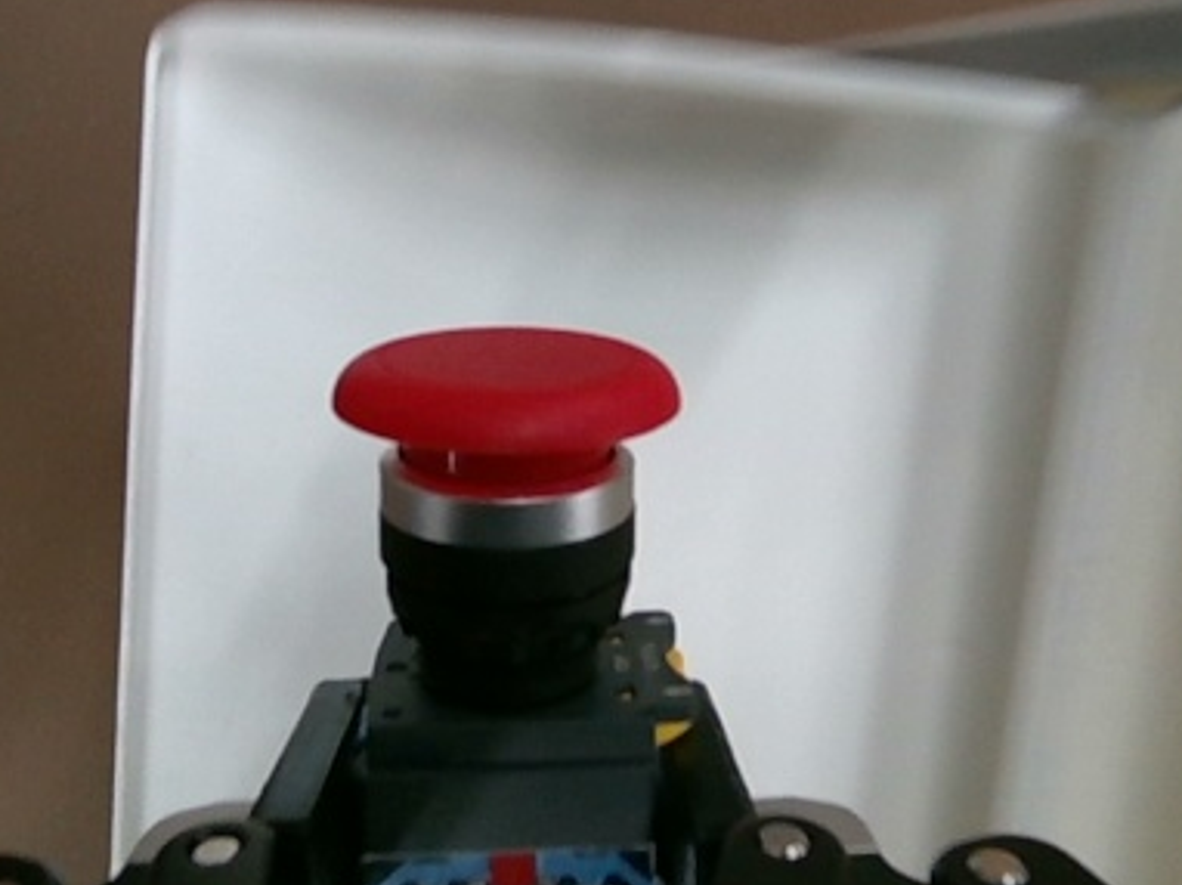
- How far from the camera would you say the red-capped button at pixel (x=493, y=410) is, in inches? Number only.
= 5.0
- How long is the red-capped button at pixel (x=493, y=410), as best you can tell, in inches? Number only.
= 1.5
